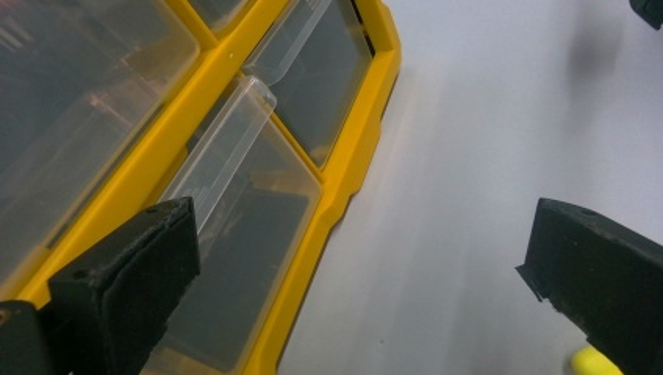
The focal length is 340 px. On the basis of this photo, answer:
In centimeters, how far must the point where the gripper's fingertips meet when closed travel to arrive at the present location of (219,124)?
6.4

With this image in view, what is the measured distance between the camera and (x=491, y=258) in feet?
0.529

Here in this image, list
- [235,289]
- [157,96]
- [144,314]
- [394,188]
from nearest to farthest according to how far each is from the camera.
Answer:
[144,314], [157,96], [235,289], [394,188]

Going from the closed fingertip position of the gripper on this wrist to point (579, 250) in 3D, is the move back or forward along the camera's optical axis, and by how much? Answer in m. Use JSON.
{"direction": "back", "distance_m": 0.039}

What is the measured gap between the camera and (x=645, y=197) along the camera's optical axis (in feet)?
0.481

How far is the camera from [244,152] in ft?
0.436

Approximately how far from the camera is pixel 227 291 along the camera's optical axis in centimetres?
14.8

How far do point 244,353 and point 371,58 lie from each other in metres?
0.214

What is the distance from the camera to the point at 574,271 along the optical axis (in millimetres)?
75

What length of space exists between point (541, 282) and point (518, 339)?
7.1 centimetres

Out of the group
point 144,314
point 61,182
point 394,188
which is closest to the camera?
point 144,314

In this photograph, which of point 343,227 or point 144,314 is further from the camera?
point 343,227

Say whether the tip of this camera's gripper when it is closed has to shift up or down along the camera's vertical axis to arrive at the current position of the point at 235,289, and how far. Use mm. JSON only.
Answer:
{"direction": "down", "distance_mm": 38}

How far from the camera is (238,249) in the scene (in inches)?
5.97

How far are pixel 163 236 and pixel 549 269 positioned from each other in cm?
9.0

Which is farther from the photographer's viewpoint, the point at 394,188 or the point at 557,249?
the point at 394,188

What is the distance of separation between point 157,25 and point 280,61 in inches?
2.13

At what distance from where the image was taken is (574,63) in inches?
7.94

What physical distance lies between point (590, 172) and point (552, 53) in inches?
3.69

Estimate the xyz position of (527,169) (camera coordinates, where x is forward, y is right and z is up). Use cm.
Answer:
(17.8, 10.4, 1.0)

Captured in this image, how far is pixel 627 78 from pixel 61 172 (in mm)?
259

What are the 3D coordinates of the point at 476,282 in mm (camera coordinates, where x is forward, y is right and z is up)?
(159, 68, -44)

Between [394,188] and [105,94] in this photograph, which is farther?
[394,188]

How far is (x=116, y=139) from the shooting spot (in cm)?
11.1

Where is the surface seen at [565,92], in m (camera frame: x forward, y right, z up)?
(0.194, 0.134, 0.055)

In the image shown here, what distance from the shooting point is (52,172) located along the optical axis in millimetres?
98

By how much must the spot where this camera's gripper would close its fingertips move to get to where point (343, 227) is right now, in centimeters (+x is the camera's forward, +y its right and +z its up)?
(9.8, -0.2, -1.7)
